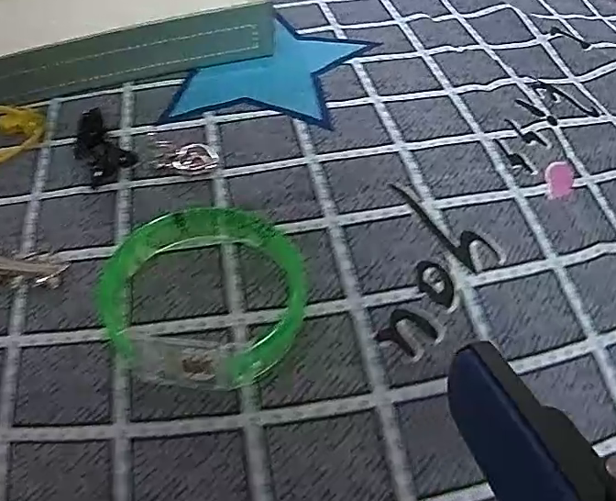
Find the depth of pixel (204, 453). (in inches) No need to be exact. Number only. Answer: 7
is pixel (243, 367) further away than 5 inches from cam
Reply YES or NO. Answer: YES.
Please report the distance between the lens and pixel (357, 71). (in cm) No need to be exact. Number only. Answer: 30
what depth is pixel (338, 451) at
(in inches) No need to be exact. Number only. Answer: 7
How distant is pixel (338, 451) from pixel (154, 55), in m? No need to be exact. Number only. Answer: 0.23
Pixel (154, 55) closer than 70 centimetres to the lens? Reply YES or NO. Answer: YES.
